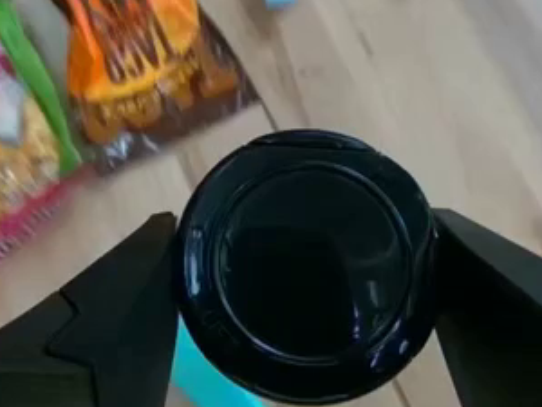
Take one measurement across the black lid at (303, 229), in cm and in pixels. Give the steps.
Physical span ≈ 4.3 cm
Edge pixels: (301, 131), (307, 402)
Apparent span = √((307 - 301)² + (402 - 131)²) = 271 px
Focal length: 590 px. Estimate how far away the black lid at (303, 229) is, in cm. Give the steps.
Depth = focal length × physical span / apparent span = 590 × 4.3 / 271 = 9.4 cm
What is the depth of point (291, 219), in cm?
9.4
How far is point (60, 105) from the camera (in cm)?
24.7
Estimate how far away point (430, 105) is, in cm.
26.2
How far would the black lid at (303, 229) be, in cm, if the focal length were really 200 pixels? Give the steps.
Depth = focal length × physical span / apparent span = 200 × 4.3 / 271 = 3.2 cm
